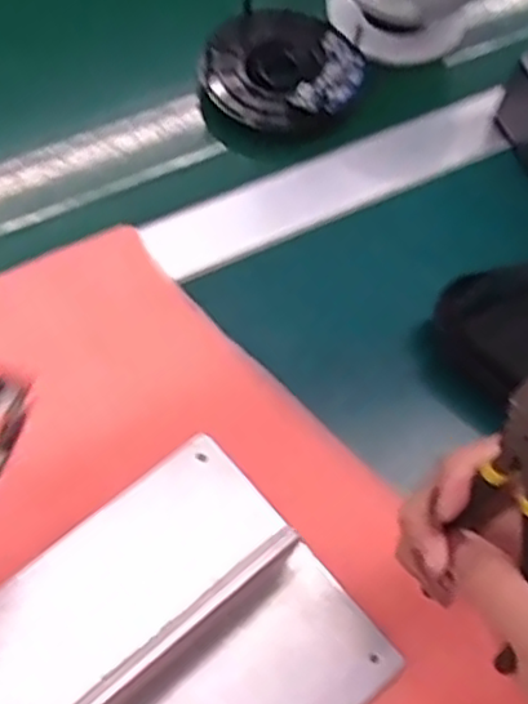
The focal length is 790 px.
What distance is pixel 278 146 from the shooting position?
0.516 metres

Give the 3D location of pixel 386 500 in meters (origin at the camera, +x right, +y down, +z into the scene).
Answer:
(0.059, 0.073, 0.389)

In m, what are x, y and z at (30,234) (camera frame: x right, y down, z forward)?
(-0.139, -0.070, 0.466)

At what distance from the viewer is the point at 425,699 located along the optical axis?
0.355 metres

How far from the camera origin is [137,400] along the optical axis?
411 mm

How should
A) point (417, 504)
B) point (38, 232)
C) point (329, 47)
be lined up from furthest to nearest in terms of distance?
point (329, 47) → point (38, 232) → point (417, 504)

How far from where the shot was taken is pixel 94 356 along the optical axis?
41.6 centimetres

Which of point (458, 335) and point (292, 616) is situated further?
point (458, 335)

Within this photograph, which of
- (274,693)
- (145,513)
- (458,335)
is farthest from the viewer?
(458,335)

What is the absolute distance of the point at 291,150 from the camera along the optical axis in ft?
1.701

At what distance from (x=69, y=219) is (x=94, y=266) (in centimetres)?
5.3

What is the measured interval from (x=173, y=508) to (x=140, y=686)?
0.082 metres

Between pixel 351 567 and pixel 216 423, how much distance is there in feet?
0.324

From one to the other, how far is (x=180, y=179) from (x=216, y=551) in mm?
237

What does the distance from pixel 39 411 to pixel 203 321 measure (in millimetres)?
99

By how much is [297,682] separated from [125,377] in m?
0.171

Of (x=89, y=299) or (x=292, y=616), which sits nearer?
(x=292, y=616)

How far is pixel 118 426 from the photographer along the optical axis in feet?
1.345

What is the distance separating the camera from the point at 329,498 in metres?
0.391

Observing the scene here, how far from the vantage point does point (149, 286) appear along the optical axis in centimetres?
43.5

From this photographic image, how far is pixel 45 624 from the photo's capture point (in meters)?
0.352

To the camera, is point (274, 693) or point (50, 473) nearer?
point (274, 693)

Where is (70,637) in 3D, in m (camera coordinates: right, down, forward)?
(-0.088, 0.130, 0.353)
